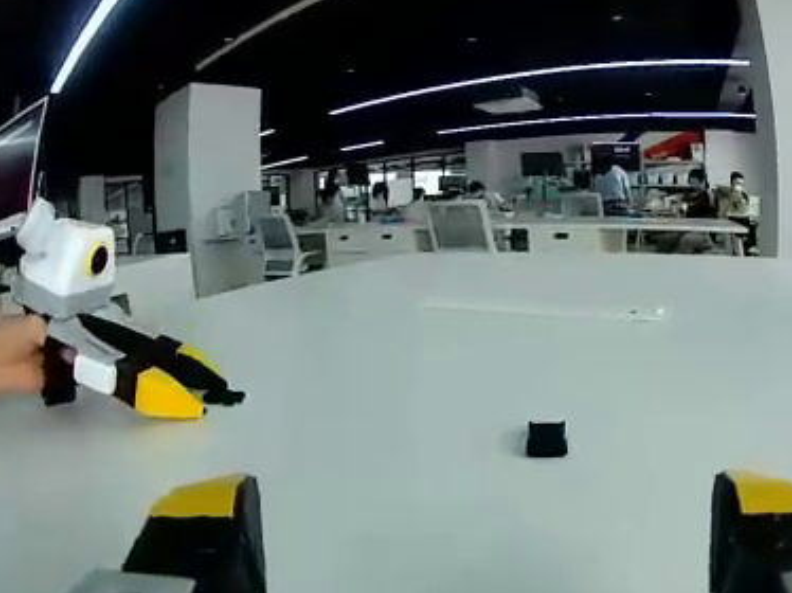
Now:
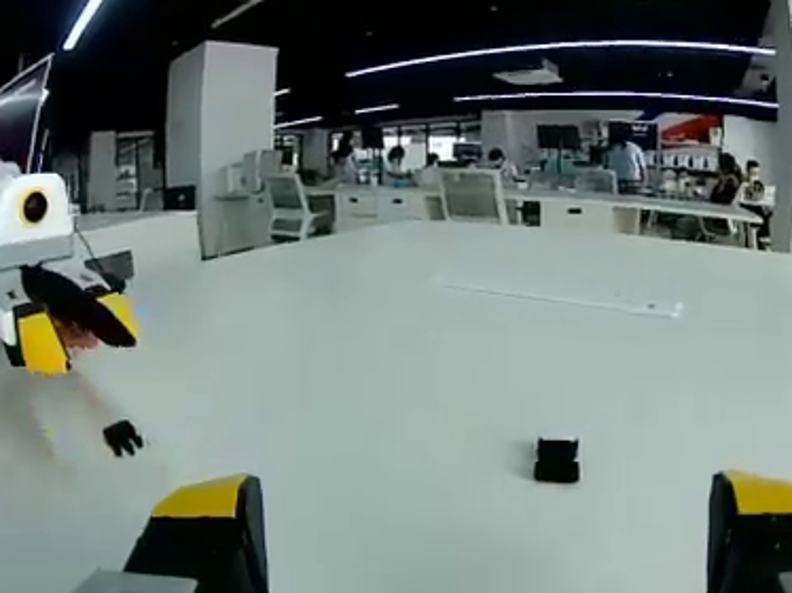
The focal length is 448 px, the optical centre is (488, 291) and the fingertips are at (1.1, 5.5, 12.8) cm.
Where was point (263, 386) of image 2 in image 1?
[269, 400]
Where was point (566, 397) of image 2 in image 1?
[555, 393]
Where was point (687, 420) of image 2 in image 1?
[678, 418]
